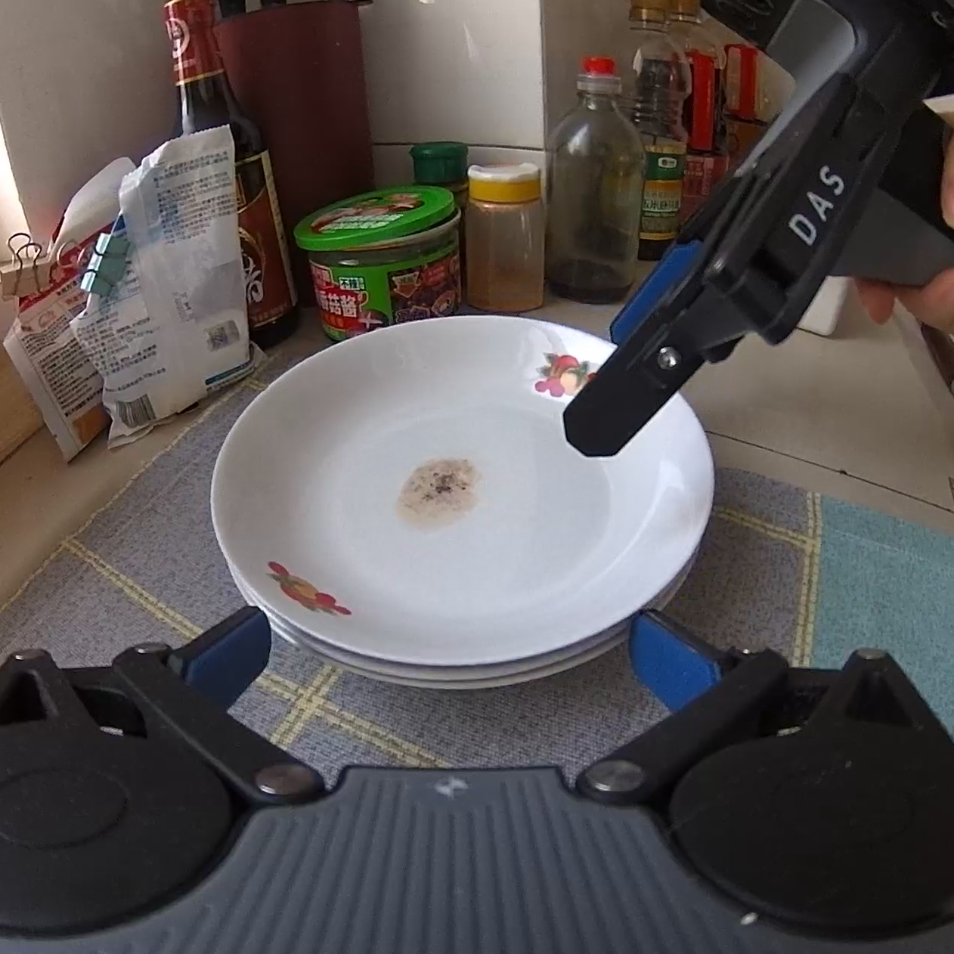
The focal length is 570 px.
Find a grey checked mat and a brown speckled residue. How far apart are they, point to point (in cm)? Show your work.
Grey checked mat: pixel (102, 614), depth ≈ 20.3 cm
Brown speckled residue: pixel (438, 494), depth ≈ 22.3 cm
Gap across the image ≈ 15.3 cm
Depth gap = 22.3 − 20.3 = 2.0 cm
Straight-line distance = √(gap across the image² + depth gap²) = √(15.3² + 2.0²) = 15.4 cm
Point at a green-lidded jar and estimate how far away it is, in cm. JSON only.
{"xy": [382, 267], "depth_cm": 30.1}
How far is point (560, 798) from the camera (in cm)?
5.3
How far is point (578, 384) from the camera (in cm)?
24.4
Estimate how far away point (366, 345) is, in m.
0.254
